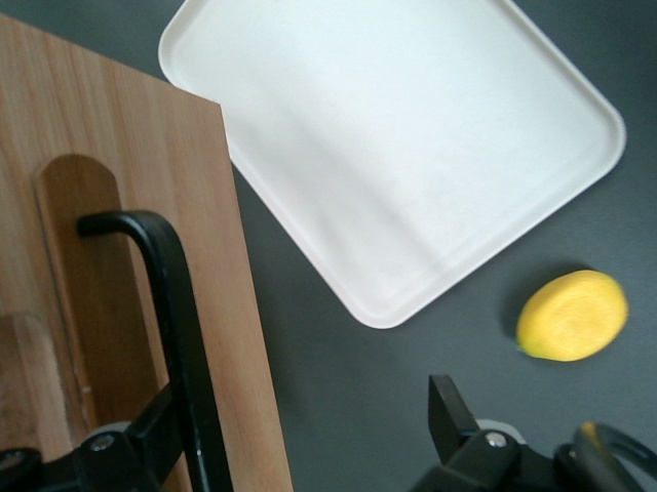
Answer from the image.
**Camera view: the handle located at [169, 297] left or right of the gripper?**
Left, as far as I can tell.

